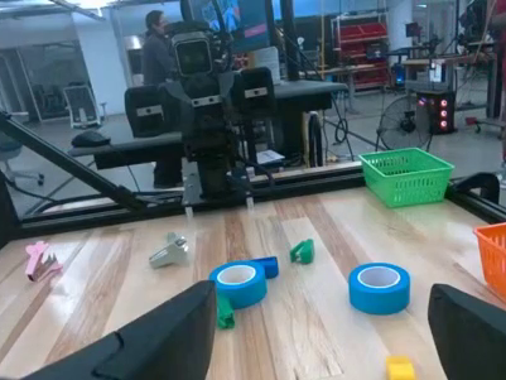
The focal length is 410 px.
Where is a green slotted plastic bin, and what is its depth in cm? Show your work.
Position in the image: (406, 176)
Edges: (366, 182), (450, 172)
Span in the image = sqrt((450 - 366)^2 + (182 - 172)^2) = 85 px
Real span ≈ 13.8 cm
Depth = focal length * real span / span in the image = 410 * 13.8 / 85 = 66.6 cm
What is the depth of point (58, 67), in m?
4.15
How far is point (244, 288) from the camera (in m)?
0.43
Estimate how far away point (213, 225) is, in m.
0.66
